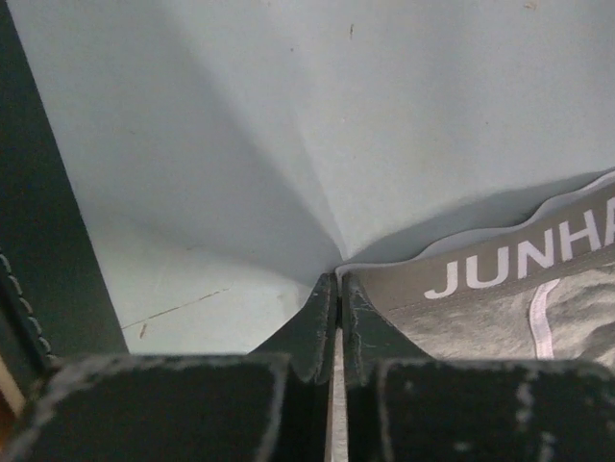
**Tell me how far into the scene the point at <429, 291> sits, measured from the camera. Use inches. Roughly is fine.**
Somewhere near 6 in.

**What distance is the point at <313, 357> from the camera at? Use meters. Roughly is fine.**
About 0.08 m.

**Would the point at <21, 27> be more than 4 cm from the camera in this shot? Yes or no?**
Yes.

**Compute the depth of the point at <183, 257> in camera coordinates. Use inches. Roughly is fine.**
5 in from the camera.

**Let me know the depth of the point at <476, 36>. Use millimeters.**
Its depth is about 122 mm.

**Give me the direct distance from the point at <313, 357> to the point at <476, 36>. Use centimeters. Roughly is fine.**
It's about 11 cm.

